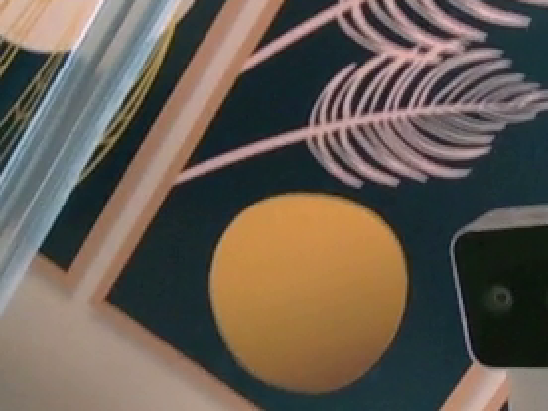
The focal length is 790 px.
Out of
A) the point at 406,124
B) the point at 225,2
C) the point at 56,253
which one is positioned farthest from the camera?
the point at 56,253

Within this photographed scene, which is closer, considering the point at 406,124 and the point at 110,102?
the point at 406,124

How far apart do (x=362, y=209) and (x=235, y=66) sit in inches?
6.52

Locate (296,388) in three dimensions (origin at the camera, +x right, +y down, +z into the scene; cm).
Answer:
(2.0, 16.3, 69.7)

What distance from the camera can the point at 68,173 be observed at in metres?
0.749

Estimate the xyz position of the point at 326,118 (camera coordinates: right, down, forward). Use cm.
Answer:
(4.7, -7.4, 69.0)

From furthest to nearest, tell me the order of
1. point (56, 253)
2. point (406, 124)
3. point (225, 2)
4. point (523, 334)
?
point (56, 253) → point (225, 2) → point (406, 124) → point (523, 334)

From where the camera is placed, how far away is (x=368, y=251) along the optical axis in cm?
67.9

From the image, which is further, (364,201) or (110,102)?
(110,102)

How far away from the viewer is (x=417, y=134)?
66.6 centimetres

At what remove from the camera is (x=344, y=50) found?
0.685 meters

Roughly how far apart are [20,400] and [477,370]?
16.99 inches

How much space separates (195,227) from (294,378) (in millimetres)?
161

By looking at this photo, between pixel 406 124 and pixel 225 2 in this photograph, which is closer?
pixel 406 124

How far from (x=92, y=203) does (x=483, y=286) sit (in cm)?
58.6

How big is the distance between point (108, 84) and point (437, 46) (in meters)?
0.286

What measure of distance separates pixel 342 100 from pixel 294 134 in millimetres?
51

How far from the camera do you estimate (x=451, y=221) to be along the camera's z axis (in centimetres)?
65.7

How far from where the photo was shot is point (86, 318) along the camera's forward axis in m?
0.757

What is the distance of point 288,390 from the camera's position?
0.700m

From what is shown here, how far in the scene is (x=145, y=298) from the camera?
0.740 meters

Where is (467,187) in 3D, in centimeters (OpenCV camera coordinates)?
(16.3, -1.6, 65.3)

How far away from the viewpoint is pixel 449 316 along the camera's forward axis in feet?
2.155
